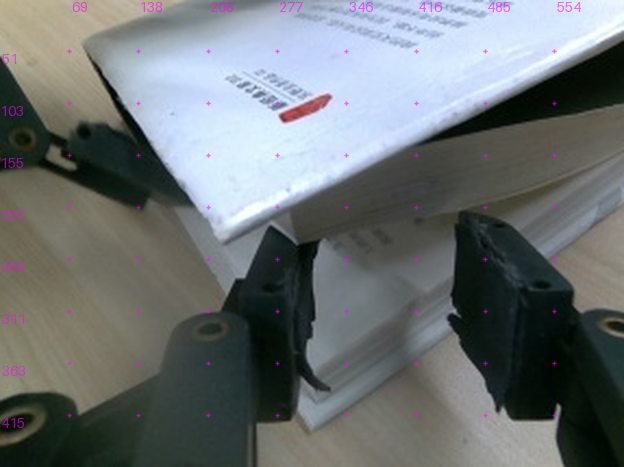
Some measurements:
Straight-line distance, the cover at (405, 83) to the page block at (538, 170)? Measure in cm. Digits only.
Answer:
4.8
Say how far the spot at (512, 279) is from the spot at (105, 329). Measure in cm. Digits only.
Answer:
12.4
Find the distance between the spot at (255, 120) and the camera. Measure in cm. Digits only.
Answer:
7.3
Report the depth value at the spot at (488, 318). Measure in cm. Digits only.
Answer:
7.9
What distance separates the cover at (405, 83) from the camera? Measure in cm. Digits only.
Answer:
7.5
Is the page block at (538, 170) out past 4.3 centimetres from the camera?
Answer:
Yep.
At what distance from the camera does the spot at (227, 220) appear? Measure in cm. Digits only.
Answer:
5.7
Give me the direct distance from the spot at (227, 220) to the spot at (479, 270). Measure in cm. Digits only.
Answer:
4.7
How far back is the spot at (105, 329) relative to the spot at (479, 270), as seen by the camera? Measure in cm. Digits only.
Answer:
6.8
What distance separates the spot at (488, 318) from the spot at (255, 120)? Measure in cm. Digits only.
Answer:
5.0
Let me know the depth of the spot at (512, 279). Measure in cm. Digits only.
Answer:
7.1
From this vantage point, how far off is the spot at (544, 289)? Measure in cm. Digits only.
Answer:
6.6
